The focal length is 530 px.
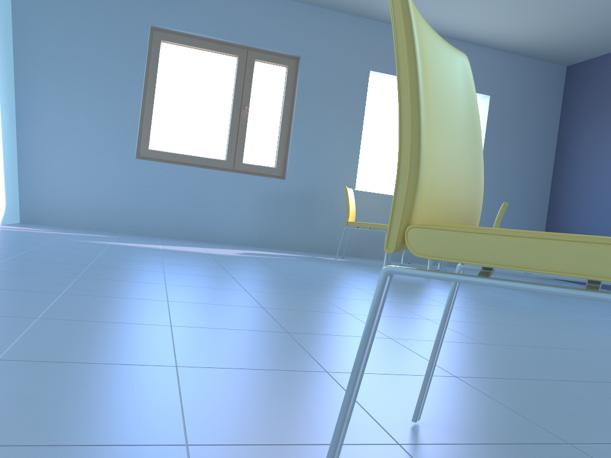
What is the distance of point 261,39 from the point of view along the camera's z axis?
5.24 meters

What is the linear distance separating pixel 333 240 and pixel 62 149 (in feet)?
8.99

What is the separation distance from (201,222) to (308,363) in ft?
13.2

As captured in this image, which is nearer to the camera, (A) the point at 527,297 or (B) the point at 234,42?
(A) the point at 527,297

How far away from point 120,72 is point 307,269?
2.72 m

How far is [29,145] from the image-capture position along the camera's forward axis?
15.5 feet

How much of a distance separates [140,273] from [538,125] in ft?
17.3

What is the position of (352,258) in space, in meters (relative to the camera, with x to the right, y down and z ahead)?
(0.48, 0.30, 5.40)

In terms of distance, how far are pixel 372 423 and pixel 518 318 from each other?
185 cm

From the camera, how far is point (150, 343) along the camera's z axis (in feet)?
4.35

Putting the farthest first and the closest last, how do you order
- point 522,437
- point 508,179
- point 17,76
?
point 508,179
point 17,76
point 522,437

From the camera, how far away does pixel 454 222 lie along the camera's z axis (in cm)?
86

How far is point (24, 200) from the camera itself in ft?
15.5

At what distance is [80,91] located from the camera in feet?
15.8

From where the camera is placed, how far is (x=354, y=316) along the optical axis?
6.79 ft

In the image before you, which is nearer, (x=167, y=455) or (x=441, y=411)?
(x=167, y=455)

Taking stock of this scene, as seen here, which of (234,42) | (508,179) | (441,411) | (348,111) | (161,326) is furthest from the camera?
(508,179)

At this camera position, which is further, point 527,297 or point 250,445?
point 527,297

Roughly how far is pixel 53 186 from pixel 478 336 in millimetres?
4147

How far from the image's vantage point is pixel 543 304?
332 centimetres

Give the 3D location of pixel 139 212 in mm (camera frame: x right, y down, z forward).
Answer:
(-1575, -161, 5014)

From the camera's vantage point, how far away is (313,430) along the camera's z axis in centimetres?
91

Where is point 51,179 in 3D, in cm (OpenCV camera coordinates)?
(-230, -45, 479)
